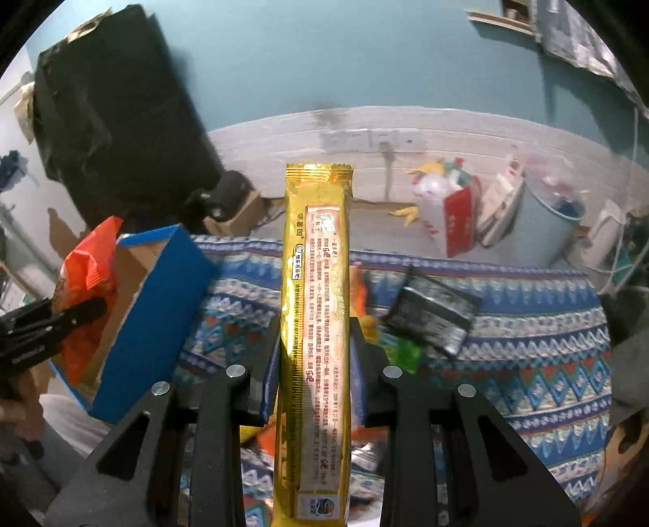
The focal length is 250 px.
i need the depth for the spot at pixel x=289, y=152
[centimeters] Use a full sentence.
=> The spot at pixel x=289, y=152 appears at a camera distance of 89.2 centimeters.
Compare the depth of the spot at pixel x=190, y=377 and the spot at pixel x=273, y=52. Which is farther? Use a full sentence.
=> Comparing the spot at pixel x=273, y=52 and the spot at pixel x=190, y=377, the more distant object is the spot at pixel x=273, y=52.
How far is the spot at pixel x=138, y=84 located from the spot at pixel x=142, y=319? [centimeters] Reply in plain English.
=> Straight-line distance, the spot at pixel x=138, y=84 to the spot at pixel x=142, y=319: 85.3 centimeters.
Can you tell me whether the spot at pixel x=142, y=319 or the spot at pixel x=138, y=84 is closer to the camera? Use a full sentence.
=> When the spot at pixel x=142, y=319 and the spot at pixel x=138, y=84 are compared by distance to the camera, the closer is the spot at pixel x=142, y=319.
